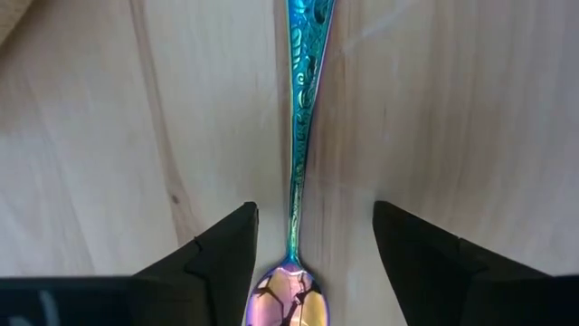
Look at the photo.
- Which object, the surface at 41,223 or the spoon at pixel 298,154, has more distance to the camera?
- the surface at 41,223
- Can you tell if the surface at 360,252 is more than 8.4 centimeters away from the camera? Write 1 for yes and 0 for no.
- 1
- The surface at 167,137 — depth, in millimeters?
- 108 millimeters
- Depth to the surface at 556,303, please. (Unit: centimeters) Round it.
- 4 centimeters
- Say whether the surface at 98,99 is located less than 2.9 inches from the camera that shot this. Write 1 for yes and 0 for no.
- 0
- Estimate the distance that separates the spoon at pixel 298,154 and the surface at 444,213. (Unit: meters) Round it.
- 0.06 meters
